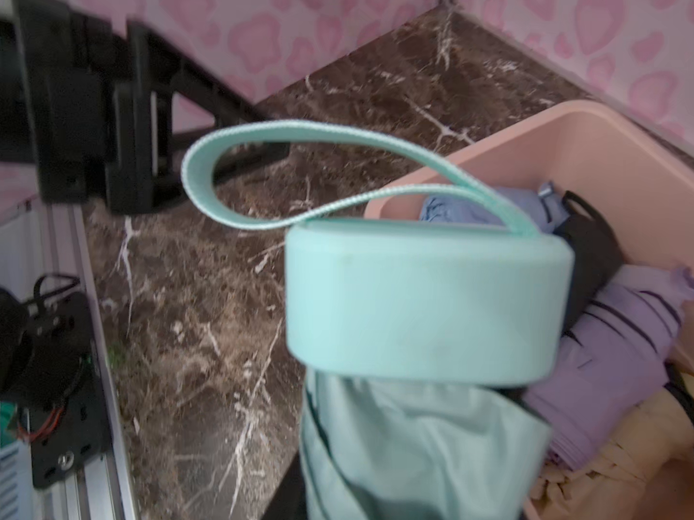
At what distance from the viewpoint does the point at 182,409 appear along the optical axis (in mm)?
350

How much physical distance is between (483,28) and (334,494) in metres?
0.700

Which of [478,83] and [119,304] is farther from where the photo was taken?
[478,83]

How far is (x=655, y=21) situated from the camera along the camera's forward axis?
0.375m

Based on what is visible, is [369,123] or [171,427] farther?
[369,123]

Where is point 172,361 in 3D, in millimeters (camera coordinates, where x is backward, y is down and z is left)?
(-377, 106, 193)

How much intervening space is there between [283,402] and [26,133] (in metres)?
0.276

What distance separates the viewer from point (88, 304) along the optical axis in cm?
42.9

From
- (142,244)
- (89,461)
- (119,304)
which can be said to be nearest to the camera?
(89,461)

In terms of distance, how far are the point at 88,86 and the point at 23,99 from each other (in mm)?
20

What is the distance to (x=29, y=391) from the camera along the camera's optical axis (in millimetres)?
333

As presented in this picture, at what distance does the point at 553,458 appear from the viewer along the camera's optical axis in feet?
0.675

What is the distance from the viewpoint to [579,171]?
0.266 metres

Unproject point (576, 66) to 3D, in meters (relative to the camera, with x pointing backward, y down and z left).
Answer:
(-0.480, -0.279, -0.357)

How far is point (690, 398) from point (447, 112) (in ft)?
1.363

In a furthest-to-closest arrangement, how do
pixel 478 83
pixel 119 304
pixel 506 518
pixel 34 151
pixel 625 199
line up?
pixel 478 83 > pixel 119 304 > pixel 625 199 > pixel 34 151 > pixel 506 518

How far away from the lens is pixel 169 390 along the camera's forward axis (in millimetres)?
362

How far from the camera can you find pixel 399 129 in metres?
0.484

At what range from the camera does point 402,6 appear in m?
0.611

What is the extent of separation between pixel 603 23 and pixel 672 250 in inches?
14.92

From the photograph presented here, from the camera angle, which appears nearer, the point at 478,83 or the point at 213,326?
the point at 213,326

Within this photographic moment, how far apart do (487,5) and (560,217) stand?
0.506 metres

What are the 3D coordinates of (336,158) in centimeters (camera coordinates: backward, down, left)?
(-47.7, -13.8, 1.3)
